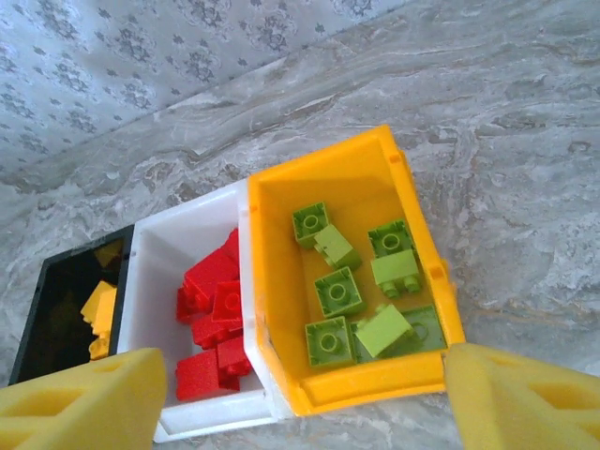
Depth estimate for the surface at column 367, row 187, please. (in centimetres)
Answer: Roughly 32.0 centimetres from the viewpoint.
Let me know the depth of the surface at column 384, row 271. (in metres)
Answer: Depth: 0.267 metres.
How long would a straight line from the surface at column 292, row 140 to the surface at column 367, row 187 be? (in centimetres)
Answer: Best guess: 13.6 centimetres.
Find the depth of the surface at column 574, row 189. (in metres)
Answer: Depth: 0.272 metres.
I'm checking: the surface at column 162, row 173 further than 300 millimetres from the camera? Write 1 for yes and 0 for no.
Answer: 1
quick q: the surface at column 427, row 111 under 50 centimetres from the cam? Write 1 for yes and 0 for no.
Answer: 1
